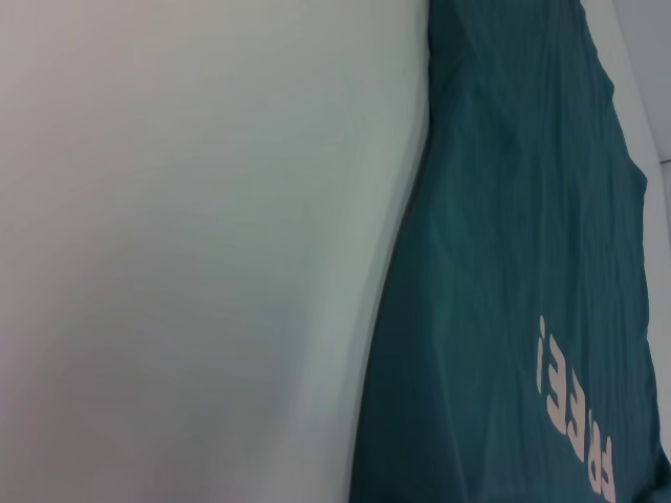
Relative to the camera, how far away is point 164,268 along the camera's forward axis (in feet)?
0.465

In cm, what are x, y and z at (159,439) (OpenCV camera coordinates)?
(-3.5, 3.8, 13.3)

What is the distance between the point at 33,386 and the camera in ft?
0.368

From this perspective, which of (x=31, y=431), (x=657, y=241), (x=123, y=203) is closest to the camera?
(x=31, y=431)

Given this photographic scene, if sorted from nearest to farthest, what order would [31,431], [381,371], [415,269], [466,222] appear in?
[31,431] < [381,371] < [415,269] < [466,222]

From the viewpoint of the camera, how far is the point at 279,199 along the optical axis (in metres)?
0.183

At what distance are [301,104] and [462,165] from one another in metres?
0.110

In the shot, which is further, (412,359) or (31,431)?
(412,359)

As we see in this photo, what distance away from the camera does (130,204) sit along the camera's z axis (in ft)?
0.448

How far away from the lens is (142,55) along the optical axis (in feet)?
0.483

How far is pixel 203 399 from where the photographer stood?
0.476 ft

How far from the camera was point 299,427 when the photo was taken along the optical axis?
0.173m

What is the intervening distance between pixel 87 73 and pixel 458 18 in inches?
9.11

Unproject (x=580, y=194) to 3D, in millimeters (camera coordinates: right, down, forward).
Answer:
(205, -50, 523)

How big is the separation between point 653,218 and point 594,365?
0.576 meters

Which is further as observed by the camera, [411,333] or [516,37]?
[516,37]

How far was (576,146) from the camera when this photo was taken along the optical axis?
0.548m

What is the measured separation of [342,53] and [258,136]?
0.227 feet

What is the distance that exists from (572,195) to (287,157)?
14.54 inches

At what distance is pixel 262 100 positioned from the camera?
18.4 centimetres

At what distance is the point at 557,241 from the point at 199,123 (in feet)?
1.107

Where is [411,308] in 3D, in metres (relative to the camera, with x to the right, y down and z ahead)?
(0.029, 0.018, 0.221)

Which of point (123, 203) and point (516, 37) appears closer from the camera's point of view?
point (123, 203)
